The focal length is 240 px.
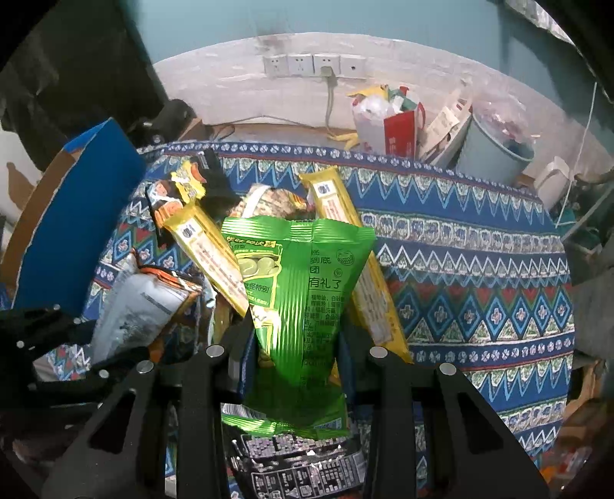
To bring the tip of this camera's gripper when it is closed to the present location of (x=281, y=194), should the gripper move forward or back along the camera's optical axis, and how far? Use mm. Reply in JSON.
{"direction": "forward", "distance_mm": 77}

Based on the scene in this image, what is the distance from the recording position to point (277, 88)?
2.298 ft

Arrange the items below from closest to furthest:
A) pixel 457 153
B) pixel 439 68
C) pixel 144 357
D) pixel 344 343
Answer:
1. pixel 344 343
2. pixel 144 357
3. pixel 439 68
4. pixel 457 153

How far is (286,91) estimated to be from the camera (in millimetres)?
705

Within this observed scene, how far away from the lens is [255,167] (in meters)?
0.27

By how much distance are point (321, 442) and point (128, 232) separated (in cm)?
30.1

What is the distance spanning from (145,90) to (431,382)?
112.8 centimetres

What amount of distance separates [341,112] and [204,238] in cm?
76.7

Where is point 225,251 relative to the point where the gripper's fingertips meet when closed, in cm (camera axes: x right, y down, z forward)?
(-5.6, -3.4, 4.6)

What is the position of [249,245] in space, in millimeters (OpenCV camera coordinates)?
(-21, -1, 104)

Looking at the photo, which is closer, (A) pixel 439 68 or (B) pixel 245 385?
(B) pixel 245 385

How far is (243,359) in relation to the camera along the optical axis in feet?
0.24

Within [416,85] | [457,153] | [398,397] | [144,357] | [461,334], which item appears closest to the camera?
[398,397]

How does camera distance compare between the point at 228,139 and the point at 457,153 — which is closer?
the point at 457,153

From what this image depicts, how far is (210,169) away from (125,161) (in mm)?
157

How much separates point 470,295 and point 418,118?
0.54 meters

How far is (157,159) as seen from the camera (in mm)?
303

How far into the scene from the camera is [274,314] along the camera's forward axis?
9.1cm

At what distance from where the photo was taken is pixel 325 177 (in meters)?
0.22

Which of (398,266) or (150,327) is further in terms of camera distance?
(398,266)

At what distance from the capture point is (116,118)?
59.3 cm

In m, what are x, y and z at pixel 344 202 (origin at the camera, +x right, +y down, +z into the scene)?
(0.043, -0.041, 0.209)

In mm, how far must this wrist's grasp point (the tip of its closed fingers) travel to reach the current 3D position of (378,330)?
74

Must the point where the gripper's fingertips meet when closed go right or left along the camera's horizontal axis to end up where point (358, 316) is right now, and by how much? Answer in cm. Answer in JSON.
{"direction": "right", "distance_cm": 4.6}

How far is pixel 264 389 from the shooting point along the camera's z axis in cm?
8.7

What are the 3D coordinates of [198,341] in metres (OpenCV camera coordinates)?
(-0.091, 0.086, 0.191)

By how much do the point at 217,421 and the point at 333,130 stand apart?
0.92 meters
